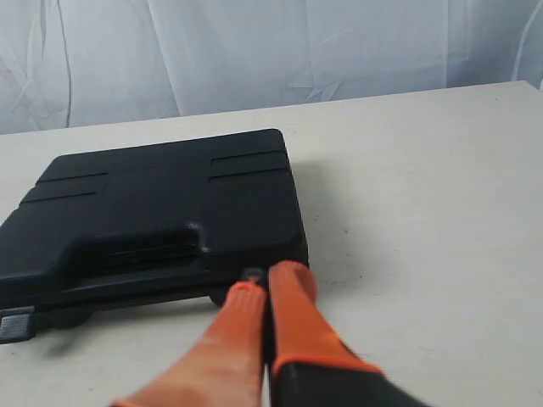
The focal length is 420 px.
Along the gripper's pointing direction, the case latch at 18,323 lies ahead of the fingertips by 17.1 centimeters.
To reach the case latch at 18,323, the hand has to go left.
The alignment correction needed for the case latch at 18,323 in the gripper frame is 19.4 centimeters left and 14.3 centimeters down.
